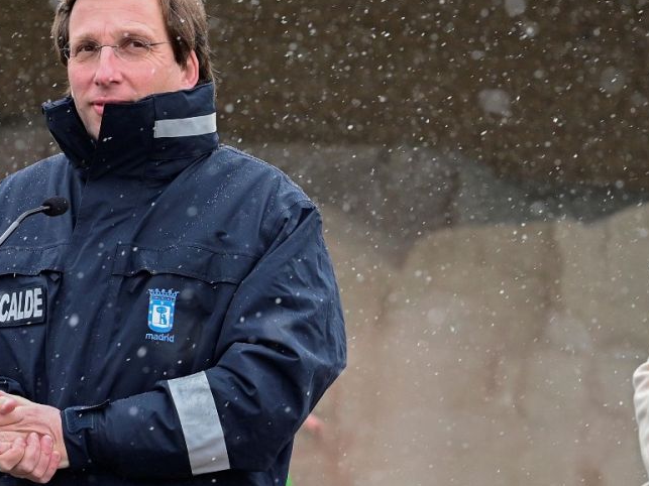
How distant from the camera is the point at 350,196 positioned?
60.1 ft

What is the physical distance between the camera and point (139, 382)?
549 cm

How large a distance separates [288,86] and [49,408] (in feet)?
42.9

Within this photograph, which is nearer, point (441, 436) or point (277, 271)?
point (277, 271)

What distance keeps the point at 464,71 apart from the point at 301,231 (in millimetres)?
12707

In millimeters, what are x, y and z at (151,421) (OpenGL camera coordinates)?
(-247, -257, -5280)

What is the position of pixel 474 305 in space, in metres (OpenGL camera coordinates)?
(0.75, -0.31, -18.29)

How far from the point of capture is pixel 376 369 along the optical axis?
59.7 ft

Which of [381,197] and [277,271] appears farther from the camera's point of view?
[381,197]

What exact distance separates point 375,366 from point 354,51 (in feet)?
5.17

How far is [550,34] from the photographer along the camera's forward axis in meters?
18.3

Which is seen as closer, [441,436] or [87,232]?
[87,232]

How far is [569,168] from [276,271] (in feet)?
42.2

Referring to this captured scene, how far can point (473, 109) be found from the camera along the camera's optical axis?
1837 cm

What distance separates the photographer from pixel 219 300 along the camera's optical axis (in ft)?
18.2

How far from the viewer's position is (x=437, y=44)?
1834 cm

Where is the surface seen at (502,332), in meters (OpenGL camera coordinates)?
(0.88, -0.44, -18.25)

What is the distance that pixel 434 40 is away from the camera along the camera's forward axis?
18350 mm

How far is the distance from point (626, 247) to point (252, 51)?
82.4 inches

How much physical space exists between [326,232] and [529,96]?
1.22m

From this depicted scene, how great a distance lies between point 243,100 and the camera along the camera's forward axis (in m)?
18.4
